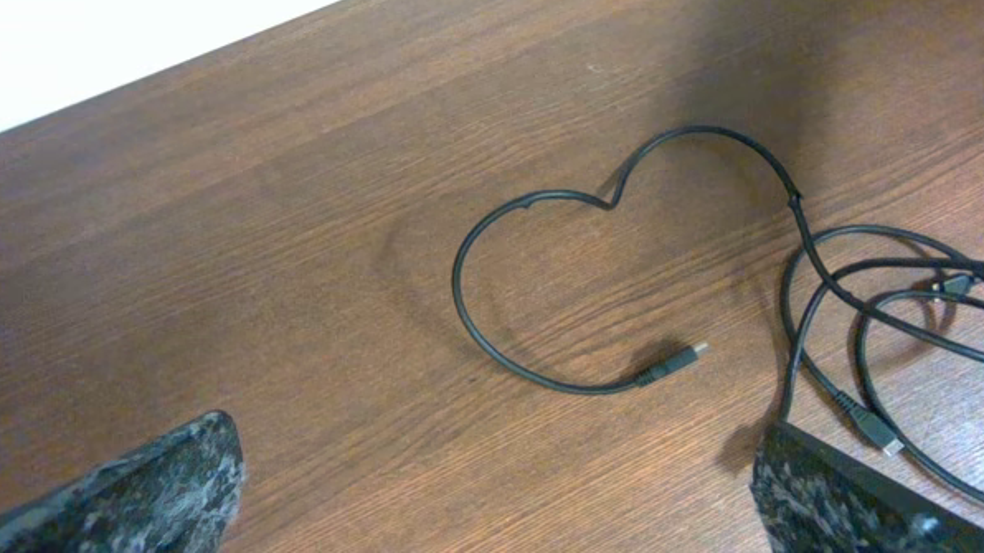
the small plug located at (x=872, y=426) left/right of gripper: right
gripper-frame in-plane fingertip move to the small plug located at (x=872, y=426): right by 230 millimeters, down by 171 millimeters
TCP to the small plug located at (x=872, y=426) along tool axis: 183 millimeters
